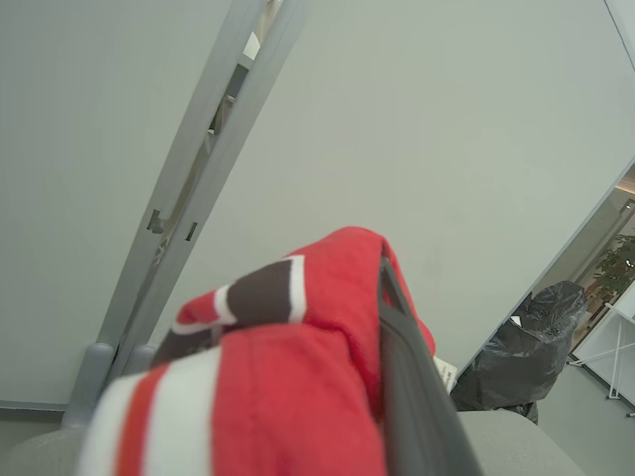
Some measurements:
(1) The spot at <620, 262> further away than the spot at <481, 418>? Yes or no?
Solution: yes
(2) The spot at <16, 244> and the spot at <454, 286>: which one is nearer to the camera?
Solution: The spot at <16, 244> is closest.
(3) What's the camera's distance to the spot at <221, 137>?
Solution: About 48.3 cm.
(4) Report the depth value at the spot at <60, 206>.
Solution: Looks like 45.8 cm.
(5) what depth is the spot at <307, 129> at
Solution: That's 50.7 cm.
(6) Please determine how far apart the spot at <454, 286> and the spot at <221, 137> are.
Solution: approx 64.6 cm
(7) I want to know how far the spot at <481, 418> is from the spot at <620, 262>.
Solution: About 345.8 cm.
